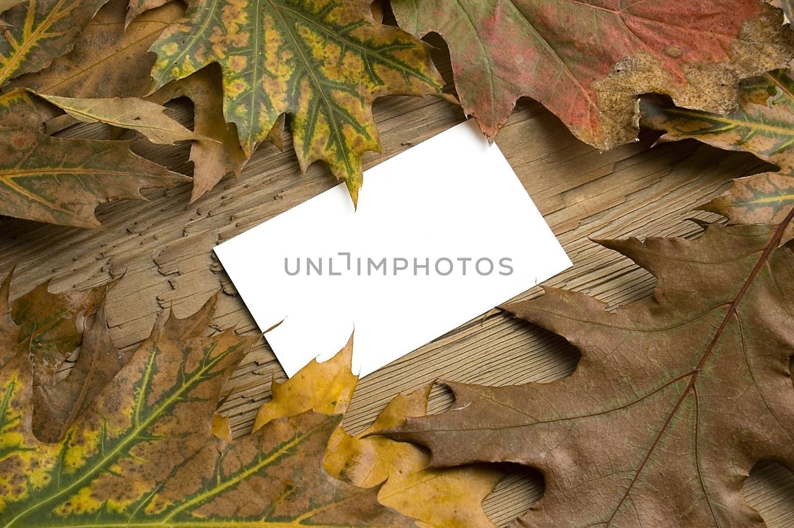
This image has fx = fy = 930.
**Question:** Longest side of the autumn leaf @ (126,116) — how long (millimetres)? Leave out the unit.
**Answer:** 49

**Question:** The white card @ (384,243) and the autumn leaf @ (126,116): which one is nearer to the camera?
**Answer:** autumn leaf

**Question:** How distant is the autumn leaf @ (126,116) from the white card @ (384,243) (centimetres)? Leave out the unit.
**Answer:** 8.8

